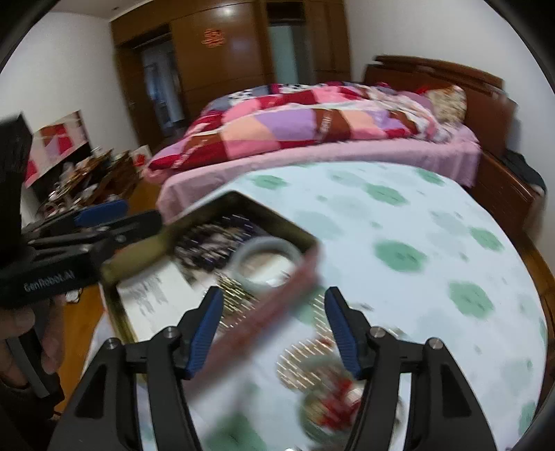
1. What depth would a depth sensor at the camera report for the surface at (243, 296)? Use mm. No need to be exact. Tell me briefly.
It's 191 mm away.
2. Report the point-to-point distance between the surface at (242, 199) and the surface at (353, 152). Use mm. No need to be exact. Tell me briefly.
Straight line: 733 mm.
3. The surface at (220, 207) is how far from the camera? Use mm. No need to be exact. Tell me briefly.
It's roughly 267 mm from the lens.
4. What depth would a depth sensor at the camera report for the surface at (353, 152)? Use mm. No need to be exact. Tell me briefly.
That's 804 mm.
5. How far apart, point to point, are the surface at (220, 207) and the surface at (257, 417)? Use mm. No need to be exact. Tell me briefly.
Close to 237 mm.
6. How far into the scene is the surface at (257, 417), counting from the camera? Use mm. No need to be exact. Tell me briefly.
119 mm or so.
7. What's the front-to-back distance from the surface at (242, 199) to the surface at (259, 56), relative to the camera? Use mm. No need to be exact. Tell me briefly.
About 1964 mm further away.
